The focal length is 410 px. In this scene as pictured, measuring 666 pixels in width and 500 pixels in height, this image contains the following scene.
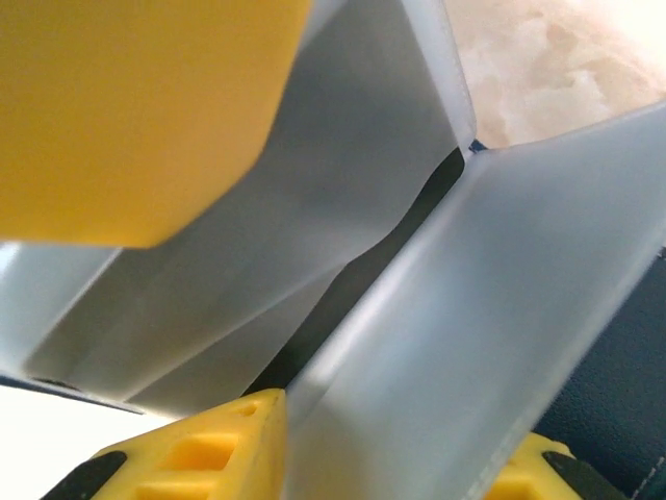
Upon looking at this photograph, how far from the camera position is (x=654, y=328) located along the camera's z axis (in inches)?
3.82

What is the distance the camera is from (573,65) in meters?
0.116

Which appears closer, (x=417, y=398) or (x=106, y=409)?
(x=417, y=398)

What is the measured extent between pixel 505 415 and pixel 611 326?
0.056 meters

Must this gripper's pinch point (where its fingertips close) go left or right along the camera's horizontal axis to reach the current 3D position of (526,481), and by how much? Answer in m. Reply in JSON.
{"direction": "right", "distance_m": 0.027}

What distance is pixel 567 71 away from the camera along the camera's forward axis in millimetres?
116

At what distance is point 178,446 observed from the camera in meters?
0.069

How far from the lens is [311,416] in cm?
9.5

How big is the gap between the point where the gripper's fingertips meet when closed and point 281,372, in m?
0.020

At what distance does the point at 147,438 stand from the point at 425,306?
0.061 metres

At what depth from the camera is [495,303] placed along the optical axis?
0.078m

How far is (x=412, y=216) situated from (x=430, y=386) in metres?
0.051

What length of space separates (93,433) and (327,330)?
68mm

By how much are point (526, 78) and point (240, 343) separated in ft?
0.354

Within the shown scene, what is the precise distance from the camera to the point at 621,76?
0.113 meters

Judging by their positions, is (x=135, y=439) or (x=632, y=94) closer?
(x=135, y=439)

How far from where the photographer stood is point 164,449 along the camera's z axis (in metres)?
0.066

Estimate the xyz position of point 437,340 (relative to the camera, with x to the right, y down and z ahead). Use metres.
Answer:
(0.021, 0.017, 0.083)

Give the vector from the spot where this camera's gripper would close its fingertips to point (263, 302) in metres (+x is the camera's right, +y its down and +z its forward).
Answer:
(-0.017, -0.024, 0.005)

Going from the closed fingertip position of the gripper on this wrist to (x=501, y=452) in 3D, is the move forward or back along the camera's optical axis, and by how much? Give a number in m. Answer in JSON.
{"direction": "back", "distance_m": 0.034}

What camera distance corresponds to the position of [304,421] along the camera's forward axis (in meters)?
0.095

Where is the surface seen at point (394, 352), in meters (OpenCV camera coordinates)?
(0.014, 0.022, 0.090)

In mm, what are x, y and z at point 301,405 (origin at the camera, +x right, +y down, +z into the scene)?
(-8, 37, 100)

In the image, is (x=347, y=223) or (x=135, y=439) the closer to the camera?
(x=135, y=439)

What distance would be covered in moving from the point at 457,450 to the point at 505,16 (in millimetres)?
124
